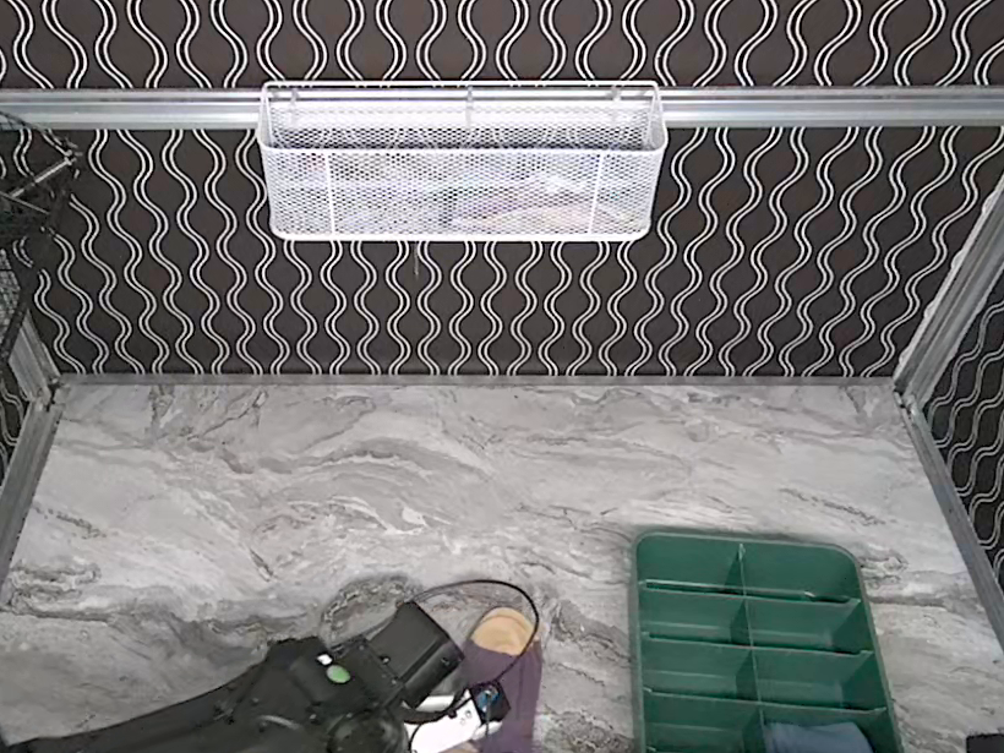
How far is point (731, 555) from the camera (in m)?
0.974
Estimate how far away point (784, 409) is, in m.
1.204
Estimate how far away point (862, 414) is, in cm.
119.1
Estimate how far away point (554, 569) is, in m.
1.048
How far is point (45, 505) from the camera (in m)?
1.105
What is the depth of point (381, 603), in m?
1.019
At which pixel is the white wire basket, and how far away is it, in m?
(328, 161), 0.871 m
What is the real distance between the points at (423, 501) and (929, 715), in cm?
58.8
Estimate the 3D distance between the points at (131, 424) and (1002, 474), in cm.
107.2
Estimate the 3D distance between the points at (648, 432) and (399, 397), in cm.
32.9
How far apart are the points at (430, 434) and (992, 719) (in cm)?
69.4
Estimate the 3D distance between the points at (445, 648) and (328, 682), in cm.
11.0
